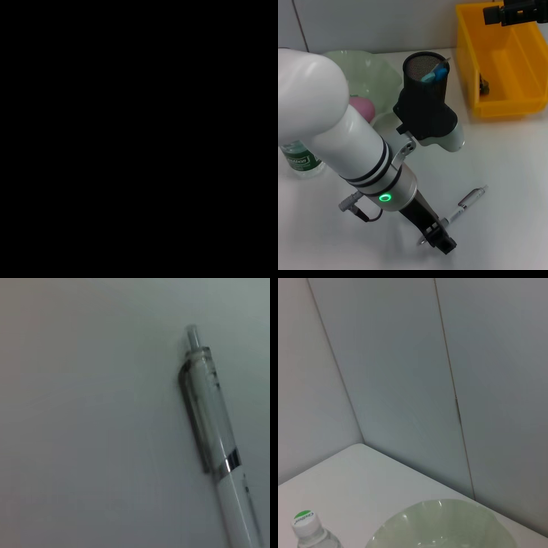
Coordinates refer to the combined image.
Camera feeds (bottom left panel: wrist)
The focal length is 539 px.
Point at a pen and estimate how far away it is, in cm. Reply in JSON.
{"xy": [222, 475], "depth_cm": 20.3}
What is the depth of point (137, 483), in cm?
20.3
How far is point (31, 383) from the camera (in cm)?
21.0
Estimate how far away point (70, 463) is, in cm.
20.1
